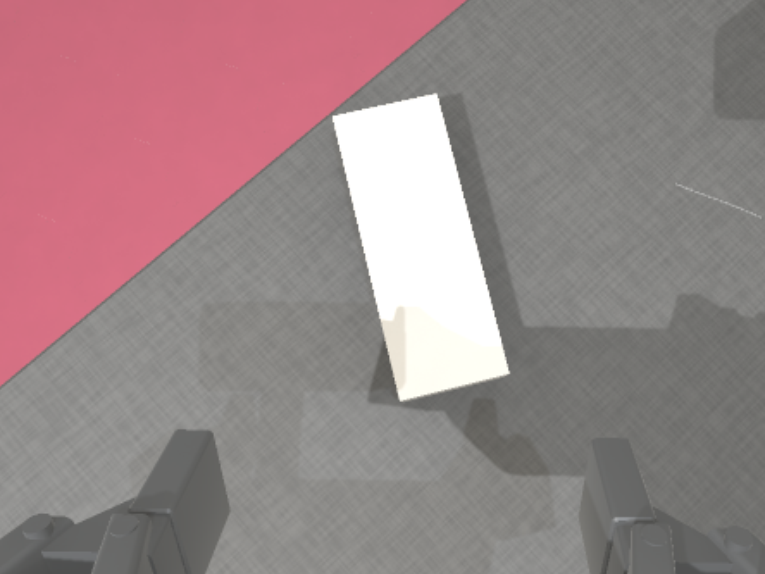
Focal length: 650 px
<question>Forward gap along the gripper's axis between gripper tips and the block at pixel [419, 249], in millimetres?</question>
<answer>113</answer>
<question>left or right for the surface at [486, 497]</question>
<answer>right</answer>
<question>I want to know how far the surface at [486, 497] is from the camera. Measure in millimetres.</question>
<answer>249</answer>
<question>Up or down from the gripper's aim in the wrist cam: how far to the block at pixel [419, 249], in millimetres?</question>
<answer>up: 4</answer>
